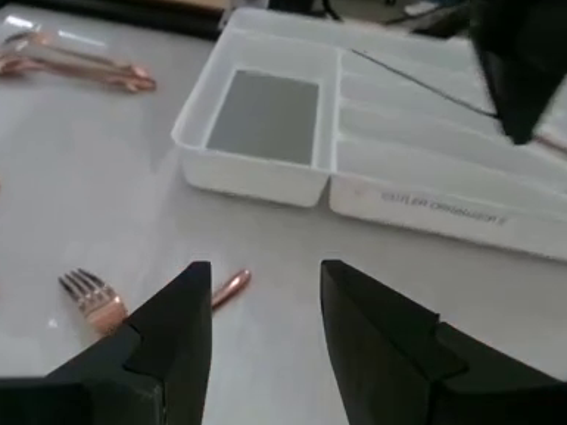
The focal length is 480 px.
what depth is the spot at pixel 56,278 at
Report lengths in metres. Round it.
0.30 metres, roughly.
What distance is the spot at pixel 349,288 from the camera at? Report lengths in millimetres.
It's roughly 92 millimetres from the lens.
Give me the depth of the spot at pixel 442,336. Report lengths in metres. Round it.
0.07 metres from the camera.
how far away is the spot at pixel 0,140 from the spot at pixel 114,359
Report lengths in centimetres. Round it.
Best guess: 40 centimetres.
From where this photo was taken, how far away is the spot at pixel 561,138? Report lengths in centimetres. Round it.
The spot at pixel 561,138 sits about 52 centimetres away.
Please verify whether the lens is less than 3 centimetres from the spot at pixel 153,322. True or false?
false
